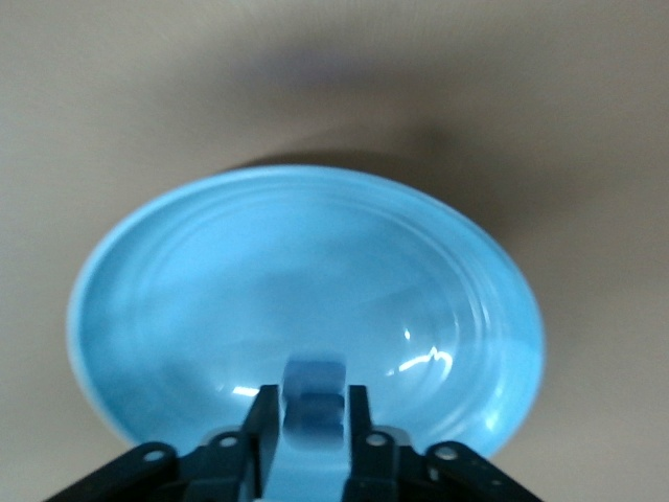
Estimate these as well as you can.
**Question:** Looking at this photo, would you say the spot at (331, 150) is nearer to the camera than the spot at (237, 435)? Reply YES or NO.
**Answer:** NO.

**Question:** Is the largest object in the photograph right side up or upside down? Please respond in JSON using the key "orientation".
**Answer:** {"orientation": "right side up"}

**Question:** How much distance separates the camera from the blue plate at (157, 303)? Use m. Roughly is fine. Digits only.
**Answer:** 0.18

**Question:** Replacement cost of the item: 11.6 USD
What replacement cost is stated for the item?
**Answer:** The stated replacement cost is 11.6 USD.

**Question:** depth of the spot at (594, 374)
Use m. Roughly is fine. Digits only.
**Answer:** 0.20

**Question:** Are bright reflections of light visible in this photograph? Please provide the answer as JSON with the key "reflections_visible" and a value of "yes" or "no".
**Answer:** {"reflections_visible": "yes"}

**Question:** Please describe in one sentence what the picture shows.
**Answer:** The picture shows a glossy, round, light blue dish on a plain beige surface, with two black gripper jaws extending in from the bottom edge.

